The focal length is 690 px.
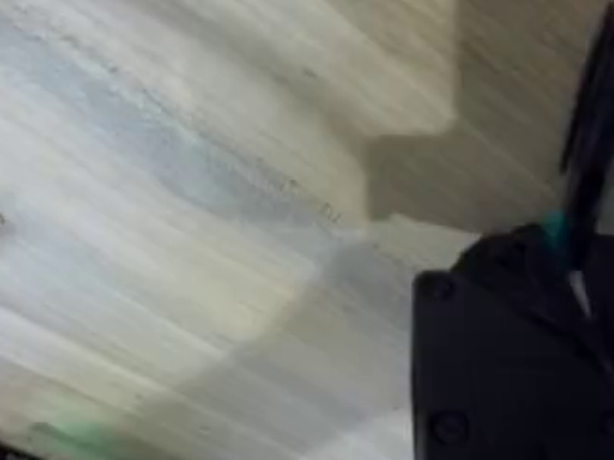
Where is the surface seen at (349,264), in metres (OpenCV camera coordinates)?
(0.013, 0.010, 0.211)

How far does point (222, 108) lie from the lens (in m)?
0.183

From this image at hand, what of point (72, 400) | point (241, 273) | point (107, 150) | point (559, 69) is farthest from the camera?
point (72, 400)

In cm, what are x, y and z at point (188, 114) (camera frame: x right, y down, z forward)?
(-3.0, -3.0, 18.4)

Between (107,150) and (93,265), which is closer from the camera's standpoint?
(107,150)

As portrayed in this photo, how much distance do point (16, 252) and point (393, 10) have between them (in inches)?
5.09

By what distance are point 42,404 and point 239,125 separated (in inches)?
5.08

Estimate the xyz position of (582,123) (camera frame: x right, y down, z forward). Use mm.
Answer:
(75, -29, 179)

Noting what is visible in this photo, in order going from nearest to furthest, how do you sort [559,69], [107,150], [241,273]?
[559,69]
[107,150]
[241,273]

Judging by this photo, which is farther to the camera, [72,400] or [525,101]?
[72,400]

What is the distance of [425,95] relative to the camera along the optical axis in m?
0.177

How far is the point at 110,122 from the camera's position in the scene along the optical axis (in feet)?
0.612

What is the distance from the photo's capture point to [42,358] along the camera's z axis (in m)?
0.238

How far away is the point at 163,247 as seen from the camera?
0.210 metres

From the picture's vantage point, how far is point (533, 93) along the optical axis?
6.89 inches

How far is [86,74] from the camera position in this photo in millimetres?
180

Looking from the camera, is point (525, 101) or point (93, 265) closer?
point (525, 101)

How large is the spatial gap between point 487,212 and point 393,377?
0.240 feet

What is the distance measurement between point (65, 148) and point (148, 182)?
0.074 ft

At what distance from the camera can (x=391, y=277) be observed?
0.213 m

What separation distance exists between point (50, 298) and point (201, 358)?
0.050 m

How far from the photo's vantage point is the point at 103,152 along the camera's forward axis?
7.56 inches
